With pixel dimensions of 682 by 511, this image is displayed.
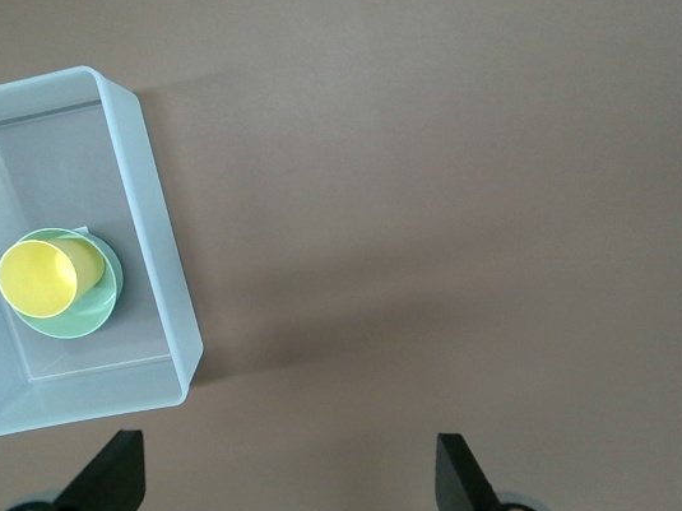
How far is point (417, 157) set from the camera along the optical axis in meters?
0.53

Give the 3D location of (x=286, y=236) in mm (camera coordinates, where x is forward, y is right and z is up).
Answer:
(545, -61, 21)

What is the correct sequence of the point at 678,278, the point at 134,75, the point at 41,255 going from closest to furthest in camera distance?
the point at 41,255
the point at 134,75
the point at 678,278

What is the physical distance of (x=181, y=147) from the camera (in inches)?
20.61

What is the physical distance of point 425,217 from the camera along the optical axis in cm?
54.2

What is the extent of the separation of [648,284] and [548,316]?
114mm

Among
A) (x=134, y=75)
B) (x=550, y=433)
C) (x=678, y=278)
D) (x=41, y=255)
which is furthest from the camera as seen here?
(x=550, y=433)

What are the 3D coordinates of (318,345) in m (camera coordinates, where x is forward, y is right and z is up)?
(0.572, -0.027, -0.105)

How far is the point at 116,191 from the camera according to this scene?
53.3 cm

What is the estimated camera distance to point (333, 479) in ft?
2.00

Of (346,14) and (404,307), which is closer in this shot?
(346,14)

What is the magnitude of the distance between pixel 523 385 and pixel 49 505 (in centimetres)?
56.2

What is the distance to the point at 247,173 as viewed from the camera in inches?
20.86

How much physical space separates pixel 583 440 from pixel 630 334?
0.14 m

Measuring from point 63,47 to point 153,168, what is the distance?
156 mm

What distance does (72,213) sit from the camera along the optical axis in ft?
1.76

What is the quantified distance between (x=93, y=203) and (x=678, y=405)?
0.71 meters

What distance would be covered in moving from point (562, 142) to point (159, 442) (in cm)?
58.0

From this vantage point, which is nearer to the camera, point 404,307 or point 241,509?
point 404,307

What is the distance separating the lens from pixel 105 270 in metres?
0.53

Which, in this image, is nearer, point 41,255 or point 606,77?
point 41,255

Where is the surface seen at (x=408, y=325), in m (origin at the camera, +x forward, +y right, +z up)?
(0.568, 0.077, -0.080)

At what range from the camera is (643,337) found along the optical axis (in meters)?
0.57
